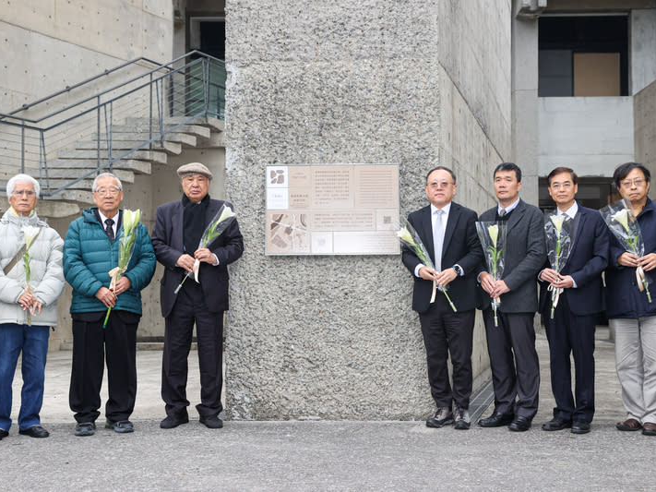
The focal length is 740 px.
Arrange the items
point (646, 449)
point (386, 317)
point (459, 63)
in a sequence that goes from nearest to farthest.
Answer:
point (646, 449), point (386, 317), point (459, 63)

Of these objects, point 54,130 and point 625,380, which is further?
point 54,130

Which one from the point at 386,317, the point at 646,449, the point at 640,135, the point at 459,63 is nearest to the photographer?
the point at 646,449

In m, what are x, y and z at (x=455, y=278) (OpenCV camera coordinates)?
(0.88, 0.22, 5.11)

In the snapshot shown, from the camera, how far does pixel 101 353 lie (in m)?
5.18

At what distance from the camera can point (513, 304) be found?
511 cm

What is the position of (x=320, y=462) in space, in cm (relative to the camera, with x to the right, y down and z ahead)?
(-4, 124, 423)

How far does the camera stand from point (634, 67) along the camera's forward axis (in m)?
17.3

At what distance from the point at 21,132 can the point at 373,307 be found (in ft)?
26.1

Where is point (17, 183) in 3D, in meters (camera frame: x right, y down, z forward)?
(-2.14, -0.43, 5.10)

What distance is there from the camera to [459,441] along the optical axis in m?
4.71

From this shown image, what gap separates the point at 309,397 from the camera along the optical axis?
5.55 m

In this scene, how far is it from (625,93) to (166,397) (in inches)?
633

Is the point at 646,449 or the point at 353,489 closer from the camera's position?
the point at 353,489

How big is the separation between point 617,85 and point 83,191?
1361cm

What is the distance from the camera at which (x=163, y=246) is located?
5315mm

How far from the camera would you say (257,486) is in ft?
12.4

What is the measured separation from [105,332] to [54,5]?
8.83 metres

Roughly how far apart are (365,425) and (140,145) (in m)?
7.27

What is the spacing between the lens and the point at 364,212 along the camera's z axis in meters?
5.58

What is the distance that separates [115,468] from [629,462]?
289 cm

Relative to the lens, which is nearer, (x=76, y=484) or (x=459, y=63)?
(x=76, y=484)

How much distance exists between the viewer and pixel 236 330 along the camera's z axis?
221 inches
